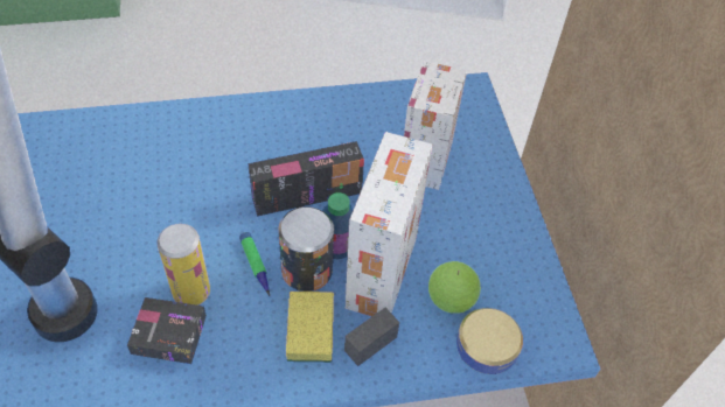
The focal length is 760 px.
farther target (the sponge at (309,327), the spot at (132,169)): The spot at (132,169).
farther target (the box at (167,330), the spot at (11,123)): The box at (167,330).
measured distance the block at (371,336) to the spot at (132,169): 49 cm.
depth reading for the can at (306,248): 99 cm.
